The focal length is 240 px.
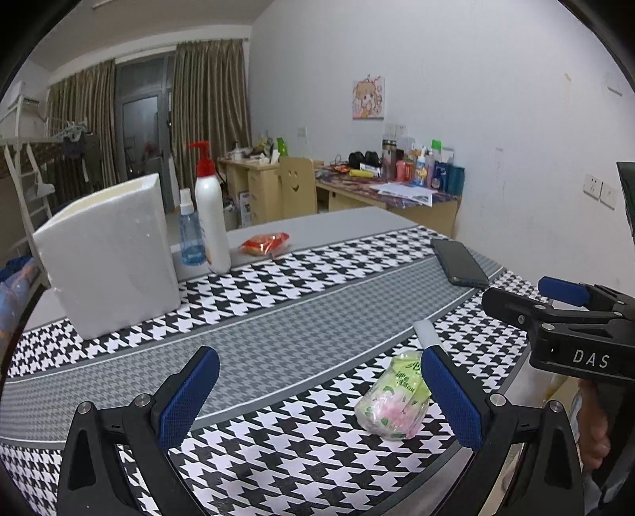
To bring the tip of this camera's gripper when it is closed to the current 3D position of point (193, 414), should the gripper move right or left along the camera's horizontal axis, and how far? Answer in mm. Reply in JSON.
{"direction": "left", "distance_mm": 50}

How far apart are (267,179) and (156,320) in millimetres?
1649

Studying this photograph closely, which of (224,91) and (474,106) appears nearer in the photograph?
(474,106)

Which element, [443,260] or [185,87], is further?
[185,87]

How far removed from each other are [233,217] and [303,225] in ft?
6.93

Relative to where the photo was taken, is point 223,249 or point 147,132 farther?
point 147,132

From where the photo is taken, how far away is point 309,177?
1.05 meters

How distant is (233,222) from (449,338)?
8.185 ft

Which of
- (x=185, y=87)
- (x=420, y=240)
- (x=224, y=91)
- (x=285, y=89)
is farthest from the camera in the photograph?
(x=224, y=91)

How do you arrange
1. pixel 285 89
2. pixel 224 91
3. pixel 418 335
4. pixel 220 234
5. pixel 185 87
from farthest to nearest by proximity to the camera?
pixel 224 91, pixel 185 87, pixel 285 89, pixel 220 234, pixel 418 335

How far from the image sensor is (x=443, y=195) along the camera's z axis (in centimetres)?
94.3

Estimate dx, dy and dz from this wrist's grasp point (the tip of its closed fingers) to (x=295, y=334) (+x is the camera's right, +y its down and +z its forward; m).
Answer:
(-0.025, 0.027, 0.126)

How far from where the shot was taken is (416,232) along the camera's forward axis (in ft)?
1.73

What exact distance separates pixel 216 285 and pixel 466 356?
0.33 meters

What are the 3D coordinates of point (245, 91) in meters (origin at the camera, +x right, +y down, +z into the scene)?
(-1.128, -2.815, 2.821)

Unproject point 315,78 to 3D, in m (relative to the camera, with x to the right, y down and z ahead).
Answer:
(-0.032, -1.706, 1.597)

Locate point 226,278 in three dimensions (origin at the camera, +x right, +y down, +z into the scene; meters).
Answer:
(-0.139, 0.002, 0.347)

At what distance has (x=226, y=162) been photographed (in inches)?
99.29

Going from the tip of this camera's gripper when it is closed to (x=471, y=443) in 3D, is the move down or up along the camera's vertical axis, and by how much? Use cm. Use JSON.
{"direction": "down", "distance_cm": 2.2}

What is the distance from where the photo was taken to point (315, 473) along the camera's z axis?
13.2 cm

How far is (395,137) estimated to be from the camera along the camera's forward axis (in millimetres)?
1227

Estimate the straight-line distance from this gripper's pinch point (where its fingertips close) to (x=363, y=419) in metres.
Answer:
0.08

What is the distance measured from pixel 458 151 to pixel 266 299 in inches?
46.14

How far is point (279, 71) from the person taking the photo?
2010 millimetres

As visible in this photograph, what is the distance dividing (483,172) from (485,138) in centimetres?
16.9

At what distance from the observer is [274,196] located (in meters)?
1.79

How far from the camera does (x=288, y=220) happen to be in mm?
558
